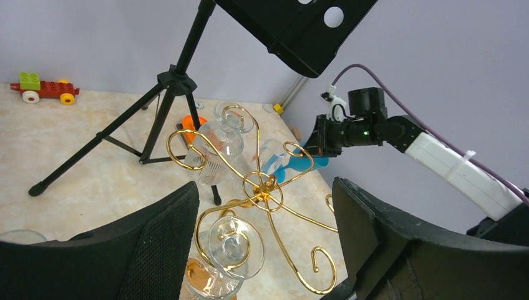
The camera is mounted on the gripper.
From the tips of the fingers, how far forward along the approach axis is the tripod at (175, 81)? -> 303 millimetres
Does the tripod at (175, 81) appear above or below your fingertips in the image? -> Above
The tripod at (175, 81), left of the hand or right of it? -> Left
